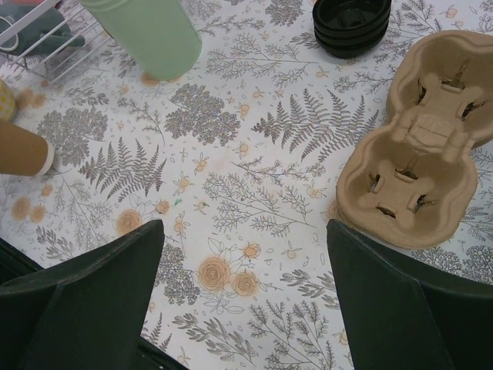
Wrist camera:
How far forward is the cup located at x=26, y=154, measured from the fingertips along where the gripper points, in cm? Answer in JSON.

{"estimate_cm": 23.1}

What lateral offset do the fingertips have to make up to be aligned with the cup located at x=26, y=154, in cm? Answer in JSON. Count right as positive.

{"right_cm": -31.6}

